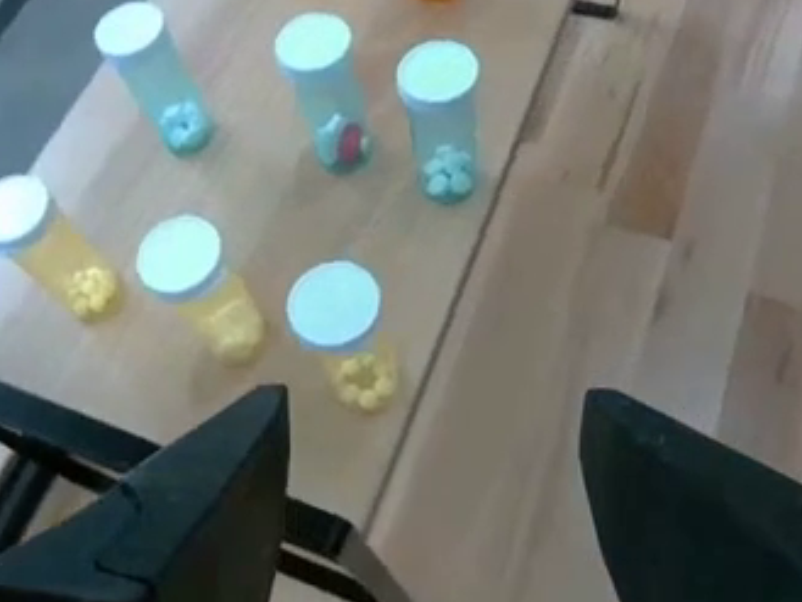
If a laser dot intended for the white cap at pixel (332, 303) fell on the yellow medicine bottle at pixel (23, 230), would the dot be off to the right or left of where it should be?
left
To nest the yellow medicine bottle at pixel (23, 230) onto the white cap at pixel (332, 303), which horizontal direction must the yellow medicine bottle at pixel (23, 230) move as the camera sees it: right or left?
right
